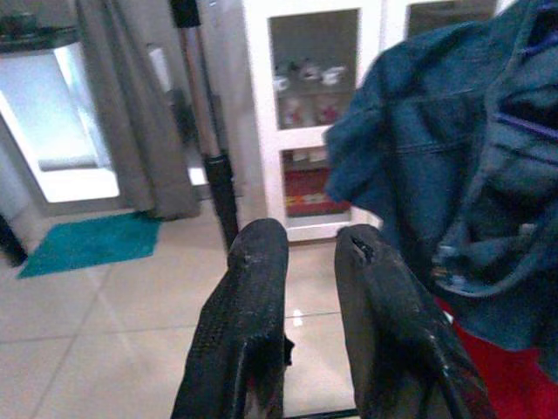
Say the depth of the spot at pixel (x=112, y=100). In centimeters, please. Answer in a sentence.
In this image, the depth of the spot at pixel (x=112, y=100) is roughly 117.4 cm.

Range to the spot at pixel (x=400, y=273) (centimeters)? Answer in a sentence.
The range from the camera to the spot at pixel (x=400, y=273) is 7.2 cm.

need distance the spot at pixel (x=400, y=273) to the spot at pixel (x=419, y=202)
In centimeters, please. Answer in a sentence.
The vector from the spot at pixel (x=400, y=273) to the spot at pixel (x=419, y=202) has a length of 39.0 cm.

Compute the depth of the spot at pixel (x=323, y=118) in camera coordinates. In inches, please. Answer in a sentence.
The camera sees the spot at pixel (x=323, y=118) at a depth of 43.1 in.

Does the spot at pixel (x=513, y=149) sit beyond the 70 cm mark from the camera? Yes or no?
no

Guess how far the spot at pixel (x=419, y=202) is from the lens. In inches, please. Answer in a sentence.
The spot at pixel (x=419, y=202) has a depth from the camera of 17.1 in.

